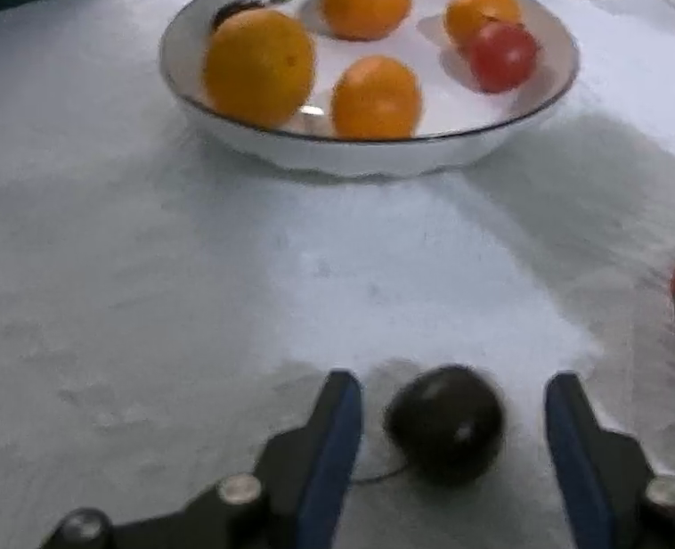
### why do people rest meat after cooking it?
resting helps the meat hold on to its juices when you cut it.

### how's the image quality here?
a bit soft and grainy

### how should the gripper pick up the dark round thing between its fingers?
close the fingers slowly and squeeze gently so it doesn't get bruised or roll away.

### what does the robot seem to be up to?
picking up fruit, maybe to put in the dish

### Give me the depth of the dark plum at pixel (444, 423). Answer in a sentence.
From the lens, the dark plum at pixel (444, 423) is about 11.2cm away.

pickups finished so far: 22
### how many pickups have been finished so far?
22 pickups

